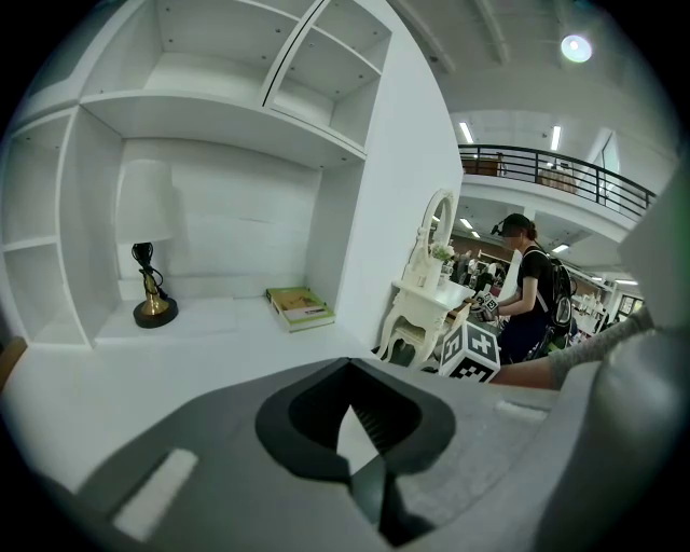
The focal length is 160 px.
[request] Locate a green book and estimate the distance from the camera (mm).
[reply] x=298, y=307, 507 millimeters
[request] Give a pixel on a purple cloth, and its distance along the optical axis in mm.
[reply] I can't find the purple cloth in this picture.
